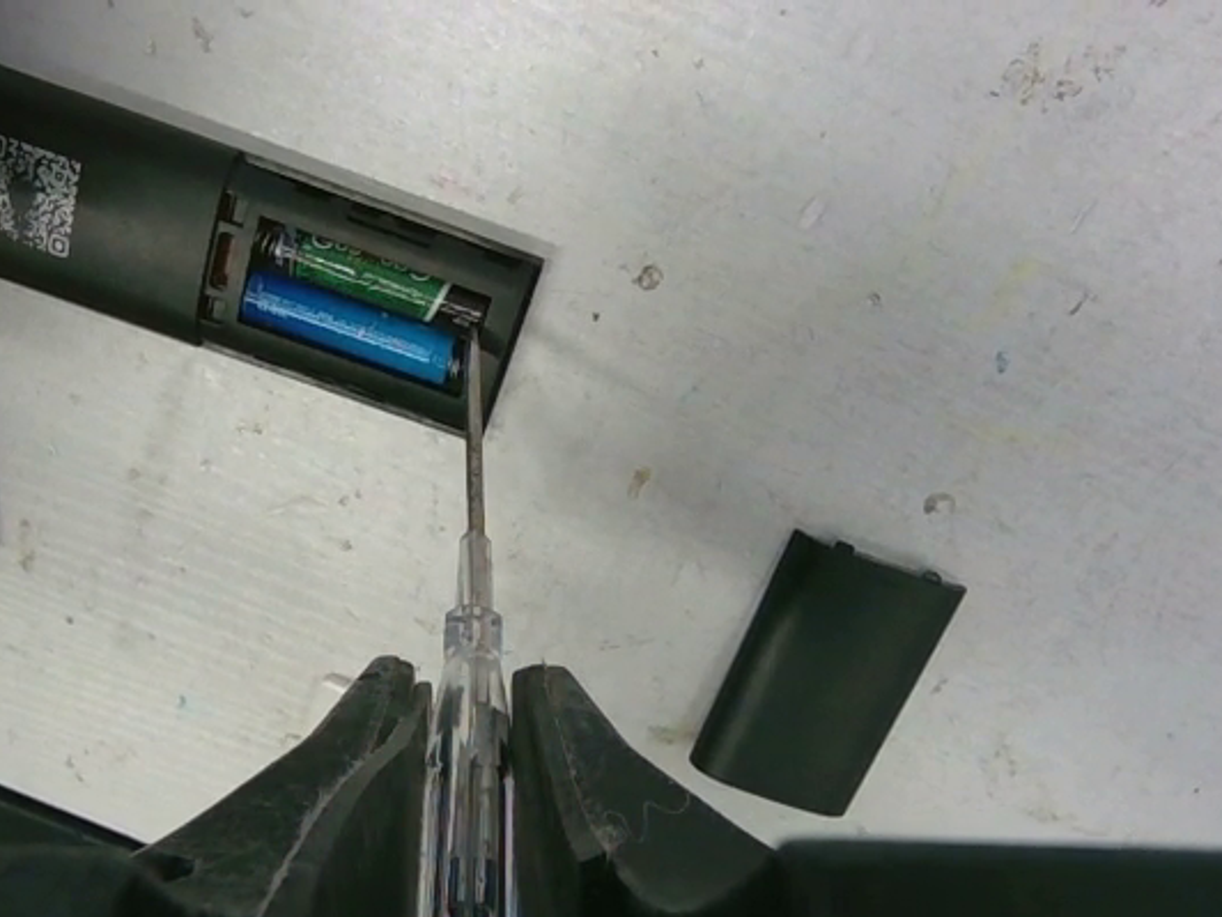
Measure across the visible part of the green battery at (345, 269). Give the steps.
Physical size ≈ 4.5 cm
Endpoints: (259, 240), (482, 317)
Size in the image = sqrt((482 - 259)^2 + (317 - 240)^2) = 236 px
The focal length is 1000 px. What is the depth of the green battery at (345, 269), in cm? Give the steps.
Depth = focal length * physical size / size in the image = 1000 * 4.5 / 236 = 19.1 cm
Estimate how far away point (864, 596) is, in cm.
21.5
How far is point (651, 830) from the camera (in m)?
0.079
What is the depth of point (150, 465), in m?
0.228
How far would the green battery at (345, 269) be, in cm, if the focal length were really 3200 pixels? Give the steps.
Depth = focal length * physical size / size in the image = 3200 * 4.5 / 236 = 61.0 cm
